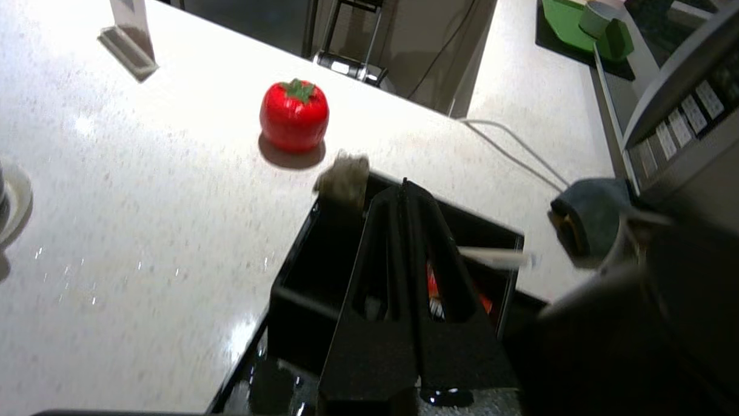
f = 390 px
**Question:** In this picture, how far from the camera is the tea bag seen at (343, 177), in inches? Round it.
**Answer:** 12 in

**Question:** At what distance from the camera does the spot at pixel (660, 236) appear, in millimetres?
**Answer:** 199 mm

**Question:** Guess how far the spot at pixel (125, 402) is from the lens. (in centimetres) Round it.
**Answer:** 26 cm

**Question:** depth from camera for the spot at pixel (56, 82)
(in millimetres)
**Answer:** 431 mm

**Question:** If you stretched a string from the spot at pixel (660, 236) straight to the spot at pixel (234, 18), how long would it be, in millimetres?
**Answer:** 1931 mm

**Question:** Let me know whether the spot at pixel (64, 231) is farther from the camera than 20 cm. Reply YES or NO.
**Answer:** YES

